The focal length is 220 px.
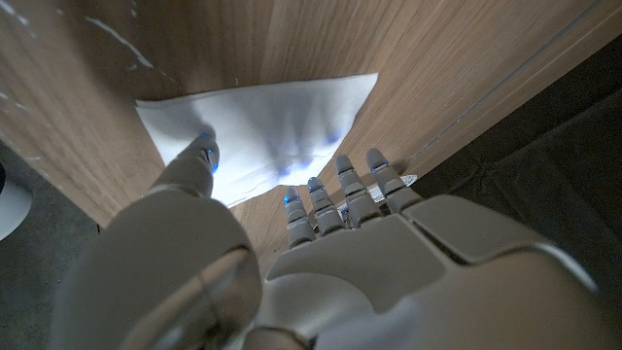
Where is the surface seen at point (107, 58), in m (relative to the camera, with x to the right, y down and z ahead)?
(-0.079, -0.044, 0.086)

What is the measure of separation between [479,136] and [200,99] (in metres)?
0.655

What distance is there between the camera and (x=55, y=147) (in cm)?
11.0

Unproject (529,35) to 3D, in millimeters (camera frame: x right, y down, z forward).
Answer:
(229, -137, 222)

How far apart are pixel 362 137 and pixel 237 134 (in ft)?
0.496

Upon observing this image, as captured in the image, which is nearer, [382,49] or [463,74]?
[382,49]

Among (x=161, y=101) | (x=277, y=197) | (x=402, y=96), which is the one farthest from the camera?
(x=277, y=197)

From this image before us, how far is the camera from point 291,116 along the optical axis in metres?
0.160

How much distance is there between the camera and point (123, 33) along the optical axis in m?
0.081

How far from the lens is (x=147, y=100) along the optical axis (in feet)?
0.351

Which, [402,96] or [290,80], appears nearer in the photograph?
[290,80]

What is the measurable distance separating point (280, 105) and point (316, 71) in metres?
0.031

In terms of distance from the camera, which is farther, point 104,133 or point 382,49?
point 382,49

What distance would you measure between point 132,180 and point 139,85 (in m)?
0.080

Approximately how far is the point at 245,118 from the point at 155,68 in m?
0.054

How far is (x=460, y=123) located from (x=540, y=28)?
0.174 m

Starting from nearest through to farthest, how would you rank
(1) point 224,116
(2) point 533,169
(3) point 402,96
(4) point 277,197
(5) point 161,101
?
(5) point 161,101
(1) point 224,116
(3) point 402,96
(4) point 277,197
(2) point 533,169

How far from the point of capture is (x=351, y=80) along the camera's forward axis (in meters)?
0.156

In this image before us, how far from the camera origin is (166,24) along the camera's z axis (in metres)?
0.084

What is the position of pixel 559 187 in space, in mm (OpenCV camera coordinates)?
(521, 12, 445)

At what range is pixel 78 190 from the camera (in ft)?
0.461

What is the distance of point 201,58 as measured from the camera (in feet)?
0.330

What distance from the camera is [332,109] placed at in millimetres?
174
